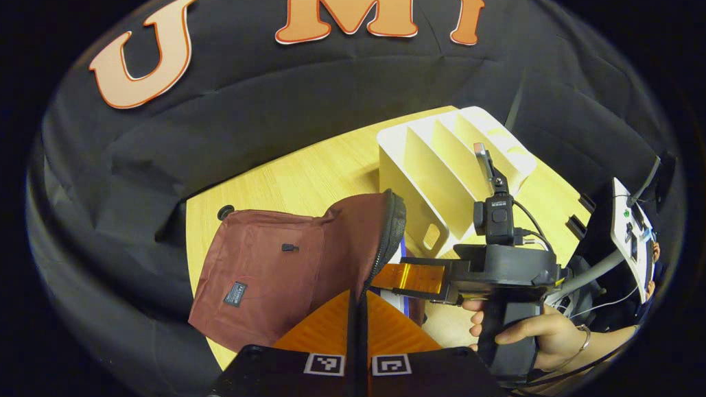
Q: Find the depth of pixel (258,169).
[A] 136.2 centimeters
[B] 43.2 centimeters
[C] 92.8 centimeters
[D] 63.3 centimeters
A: [D] 63.3 centimeters
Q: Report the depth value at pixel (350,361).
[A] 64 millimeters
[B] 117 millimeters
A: [A] 64 millimeters
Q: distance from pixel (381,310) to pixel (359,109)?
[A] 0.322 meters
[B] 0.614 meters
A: [B] 0.614 meters
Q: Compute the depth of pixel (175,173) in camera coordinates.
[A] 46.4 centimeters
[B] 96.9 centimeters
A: [A] 46.4 centimeters
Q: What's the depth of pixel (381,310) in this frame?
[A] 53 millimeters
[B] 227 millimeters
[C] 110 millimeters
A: [C] 110 millimeters
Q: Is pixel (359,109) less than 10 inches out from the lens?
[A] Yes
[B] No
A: [B] No
